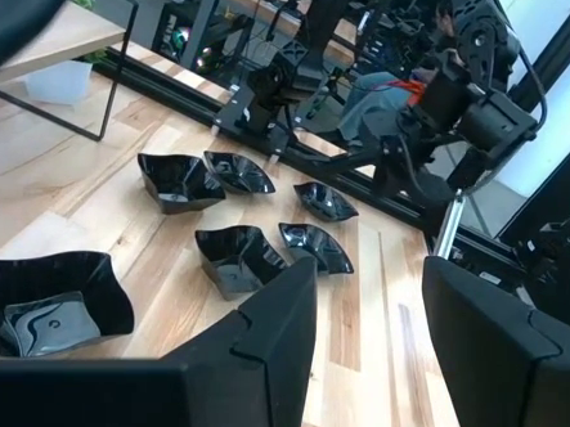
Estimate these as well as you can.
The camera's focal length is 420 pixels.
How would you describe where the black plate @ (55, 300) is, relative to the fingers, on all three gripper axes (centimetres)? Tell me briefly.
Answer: About 23.3 centimetres left, 12.8 centimetres down and 18.7 centimetres forward.
